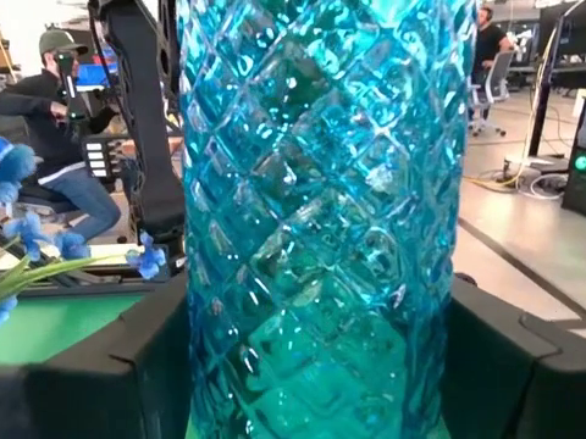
The gap between the jaw tips and the blue vase near (326,93) is about 6.0 cm.
